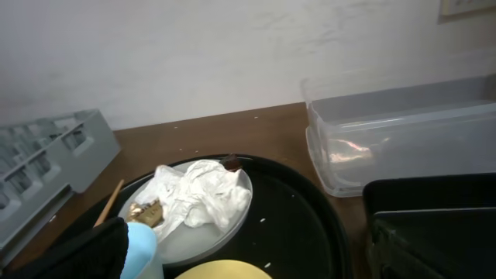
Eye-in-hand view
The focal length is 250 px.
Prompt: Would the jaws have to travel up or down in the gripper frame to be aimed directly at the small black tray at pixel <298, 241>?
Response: Down.

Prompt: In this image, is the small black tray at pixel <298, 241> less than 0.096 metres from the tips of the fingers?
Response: No.

